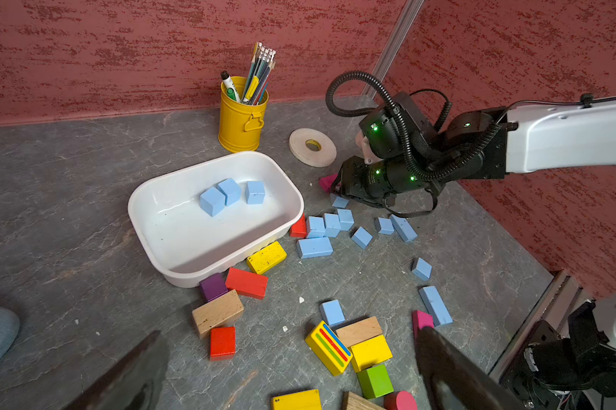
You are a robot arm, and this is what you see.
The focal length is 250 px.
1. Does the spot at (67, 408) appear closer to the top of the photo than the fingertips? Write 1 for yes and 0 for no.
0
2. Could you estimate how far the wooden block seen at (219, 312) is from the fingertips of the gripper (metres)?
0.263 metres
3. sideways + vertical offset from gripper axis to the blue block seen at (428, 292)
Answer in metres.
right by 0.245 metres, then down by 0.258 metres
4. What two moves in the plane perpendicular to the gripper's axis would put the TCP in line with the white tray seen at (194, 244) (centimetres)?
left by 15.4 centimetres, then down by 15.2 centimetres
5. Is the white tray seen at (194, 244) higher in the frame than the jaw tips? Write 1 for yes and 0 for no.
1
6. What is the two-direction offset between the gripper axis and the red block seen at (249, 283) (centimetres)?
left by 6.4 centimetres, then down by 18.5 centimetres
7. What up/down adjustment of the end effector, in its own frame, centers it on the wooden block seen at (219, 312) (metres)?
down by 0.182 metres
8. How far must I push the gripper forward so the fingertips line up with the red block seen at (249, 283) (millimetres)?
217 millimetres
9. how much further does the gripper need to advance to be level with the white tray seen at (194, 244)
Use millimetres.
261 millimetres
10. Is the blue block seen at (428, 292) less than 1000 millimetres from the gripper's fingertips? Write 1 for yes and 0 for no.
1
